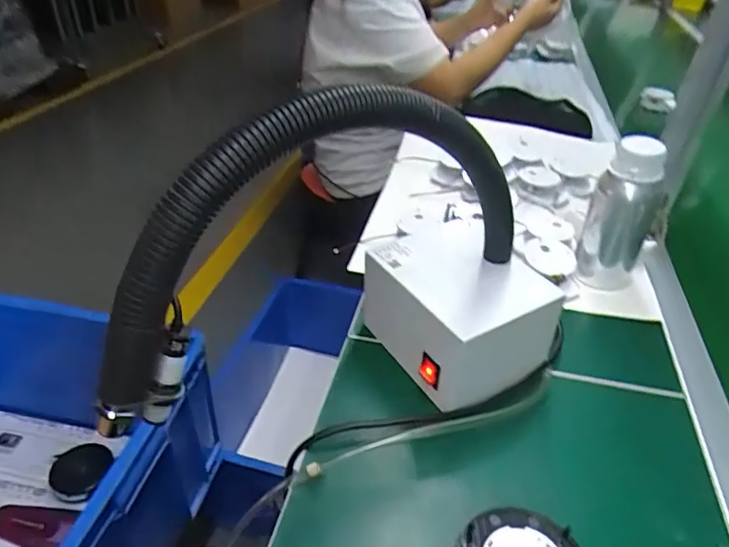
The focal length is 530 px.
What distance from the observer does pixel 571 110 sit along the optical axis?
41.93 inches

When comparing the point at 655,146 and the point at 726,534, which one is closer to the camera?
the point at 726,534

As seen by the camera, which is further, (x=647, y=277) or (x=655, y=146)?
(x=647, y=277)

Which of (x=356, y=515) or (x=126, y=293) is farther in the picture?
(x=356, y=515)

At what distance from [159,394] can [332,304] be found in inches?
40.81

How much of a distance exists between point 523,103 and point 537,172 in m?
0.260

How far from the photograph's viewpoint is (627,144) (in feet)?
1.924

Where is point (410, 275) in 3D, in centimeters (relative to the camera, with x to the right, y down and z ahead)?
(4.7, 0.2, 53.4)

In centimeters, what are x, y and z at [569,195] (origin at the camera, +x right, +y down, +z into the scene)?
(32.8, -12.5, 84.0)

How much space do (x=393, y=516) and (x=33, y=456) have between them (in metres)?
0.791

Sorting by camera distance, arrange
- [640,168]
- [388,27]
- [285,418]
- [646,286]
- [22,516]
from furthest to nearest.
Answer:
[285,418]
[388,27]
[22,516]
[646,286]
[640,168]

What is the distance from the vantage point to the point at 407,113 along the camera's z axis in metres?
0.369

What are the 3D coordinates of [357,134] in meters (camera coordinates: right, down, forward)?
(-0.015, -0.304, 1.155)

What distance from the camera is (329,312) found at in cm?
138.8

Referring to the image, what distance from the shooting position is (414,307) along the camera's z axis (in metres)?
0.499

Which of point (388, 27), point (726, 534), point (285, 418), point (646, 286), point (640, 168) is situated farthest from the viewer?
point (285, 418)

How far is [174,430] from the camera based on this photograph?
72.6 cm

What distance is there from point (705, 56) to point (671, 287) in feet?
0.945

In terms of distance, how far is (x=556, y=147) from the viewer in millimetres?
929

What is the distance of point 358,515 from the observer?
431 mm

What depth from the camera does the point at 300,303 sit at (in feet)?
4.477

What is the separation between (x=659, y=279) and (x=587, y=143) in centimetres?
41.5

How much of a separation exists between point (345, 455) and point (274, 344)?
1.033m
